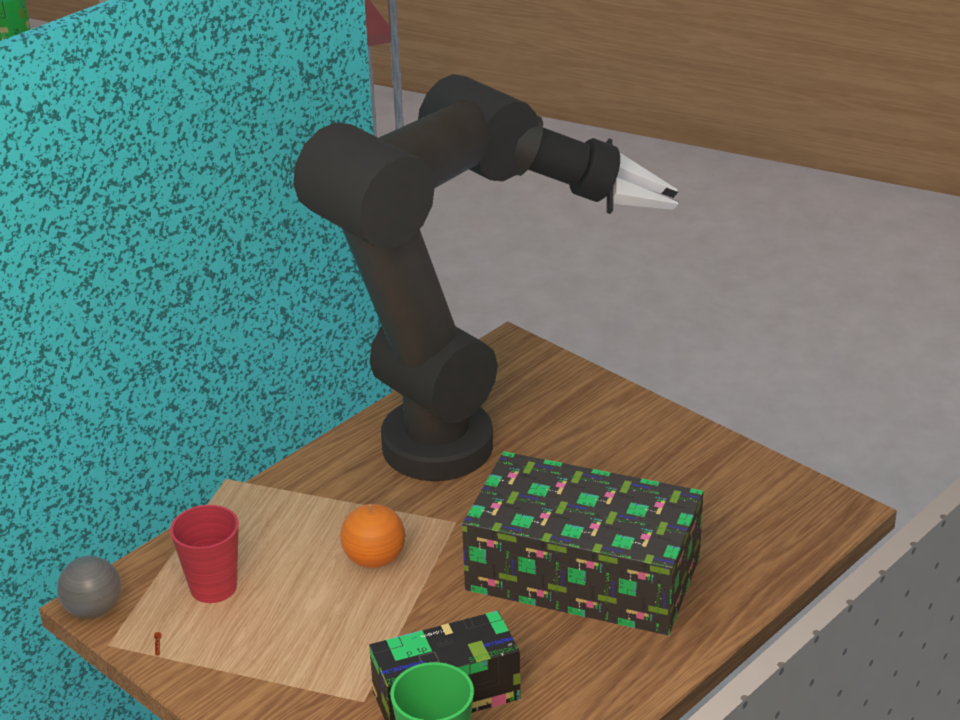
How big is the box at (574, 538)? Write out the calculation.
Real size ≈ 25.2 cm
Endpoints: (467, 514), (695, 565)
Size in pixels = √((695 - 467)² + (565 - 514)²) = 234 px
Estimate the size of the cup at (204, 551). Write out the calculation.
Real size ≈ 10.4 cm
Endpoints: (204, 505), (204, 602)
Size in pixels = 602 - 505 = 97 px
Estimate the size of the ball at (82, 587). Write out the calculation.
Real size ≈ 6.5 cm
Endpoints: (57, 587), (120, 587)
Size in pixels = 120 - 57 = 63 px
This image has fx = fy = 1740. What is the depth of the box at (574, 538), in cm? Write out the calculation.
Distance = focal length · real size / size in pixels = 1740 · 25.2 / 234 = 187.4 cm
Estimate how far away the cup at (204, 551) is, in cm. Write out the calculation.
Distance = focal length · real size / size in pixels = 1740 · 10.4 / 97 = 186.6 cm
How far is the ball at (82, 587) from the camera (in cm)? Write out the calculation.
Distance = focal length · real size / size in pixels = 1740 · 6.5 / 63 = 179.5 cm
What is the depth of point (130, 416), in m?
2.222
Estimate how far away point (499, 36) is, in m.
4.218
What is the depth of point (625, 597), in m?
1.802
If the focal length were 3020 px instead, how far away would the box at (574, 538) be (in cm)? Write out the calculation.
Distance = focal length · real size / size in pixels = 3020 · 25.2 / 234 = 325.2 cm
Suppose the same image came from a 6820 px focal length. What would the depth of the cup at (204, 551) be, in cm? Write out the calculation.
Distance = focal length · real size / size in pixels = 6820 · 10.4 / 97 = 731.2 cm
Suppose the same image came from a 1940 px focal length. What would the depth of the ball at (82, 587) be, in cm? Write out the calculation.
Distance = focal length · real size / size in pixels = 1940 · 6.5 / 63 = 200.2 cm
